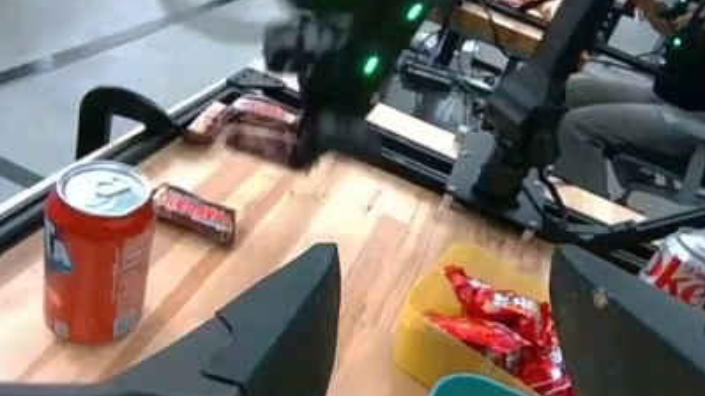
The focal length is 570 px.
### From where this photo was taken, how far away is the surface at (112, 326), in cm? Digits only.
41.7

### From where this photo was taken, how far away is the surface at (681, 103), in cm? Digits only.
195.3

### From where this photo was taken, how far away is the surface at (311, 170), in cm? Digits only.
68.9

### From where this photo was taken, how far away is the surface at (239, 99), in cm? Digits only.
74.7

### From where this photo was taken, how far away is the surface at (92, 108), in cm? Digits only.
63.3

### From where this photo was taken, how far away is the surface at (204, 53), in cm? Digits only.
291.4

